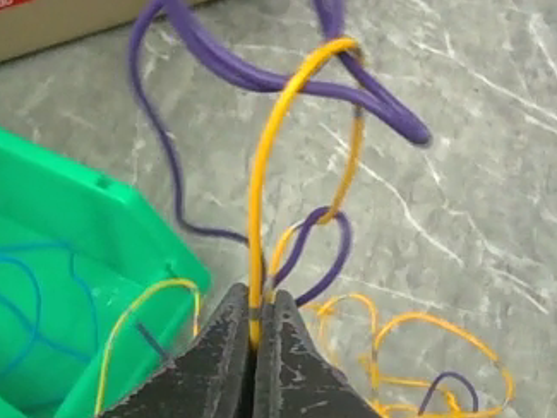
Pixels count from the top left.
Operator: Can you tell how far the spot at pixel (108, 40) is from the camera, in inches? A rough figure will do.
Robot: about 21 in
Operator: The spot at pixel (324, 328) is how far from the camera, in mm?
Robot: about 404 mm
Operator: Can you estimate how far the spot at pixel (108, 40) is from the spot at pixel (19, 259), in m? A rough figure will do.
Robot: about 0.19 m
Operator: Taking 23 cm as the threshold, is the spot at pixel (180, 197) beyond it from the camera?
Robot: yes
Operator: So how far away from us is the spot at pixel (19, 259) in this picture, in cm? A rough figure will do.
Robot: about 42 cm
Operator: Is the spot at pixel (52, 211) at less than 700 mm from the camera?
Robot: yes
